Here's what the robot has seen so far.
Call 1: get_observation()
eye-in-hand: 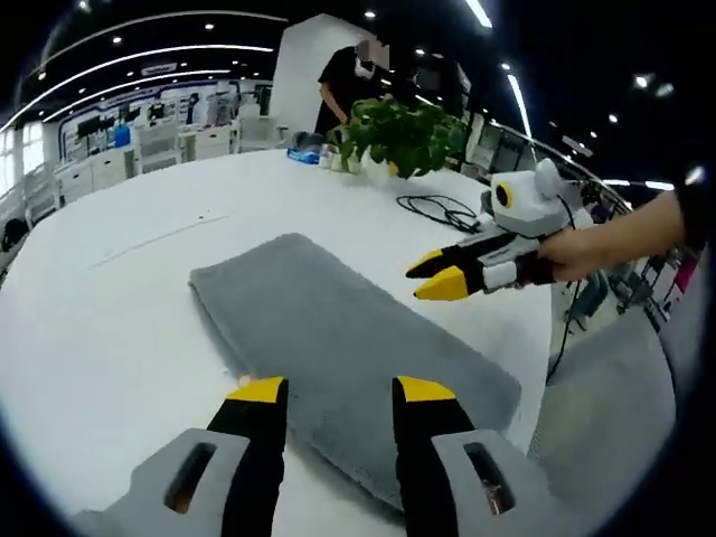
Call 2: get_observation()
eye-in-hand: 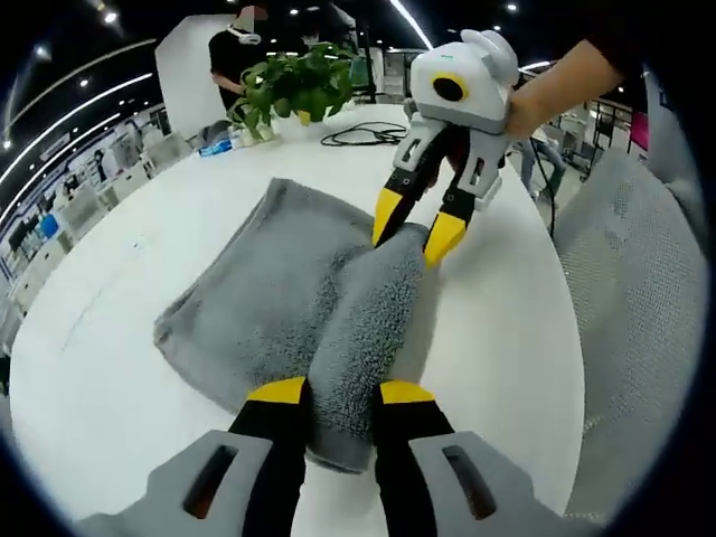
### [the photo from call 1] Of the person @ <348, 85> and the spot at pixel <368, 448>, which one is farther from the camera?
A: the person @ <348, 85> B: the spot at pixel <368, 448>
A: the person @ <348, 85>

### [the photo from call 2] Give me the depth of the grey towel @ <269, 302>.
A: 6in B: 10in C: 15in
A: 6in

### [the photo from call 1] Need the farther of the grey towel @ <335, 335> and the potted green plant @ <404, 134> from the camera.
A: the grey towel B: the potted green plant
B: the potted green plant

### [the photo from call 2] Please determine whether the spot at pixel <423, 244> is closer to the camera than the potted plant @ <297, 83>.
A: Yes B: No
A: Yes

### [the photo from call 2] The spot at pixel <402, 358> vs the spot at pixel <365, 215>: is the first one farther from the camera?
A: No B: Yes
A: No

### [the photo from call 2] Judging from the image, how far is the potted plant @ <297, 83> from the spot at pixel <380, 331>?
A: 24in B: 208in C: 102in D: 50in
A: 24in

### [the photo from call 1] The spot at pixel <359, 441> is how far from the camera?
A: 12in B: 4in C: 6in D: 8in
C: 6in

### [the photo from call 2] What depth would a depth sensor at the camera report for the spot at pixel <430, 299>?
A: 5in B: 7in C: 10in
B: 7in

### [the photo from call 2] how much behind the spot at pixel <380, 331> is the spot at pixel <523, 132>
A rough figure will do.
1in

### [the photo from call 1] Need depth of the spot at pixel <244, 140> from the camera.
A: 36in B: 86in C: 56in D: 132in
B: 86in

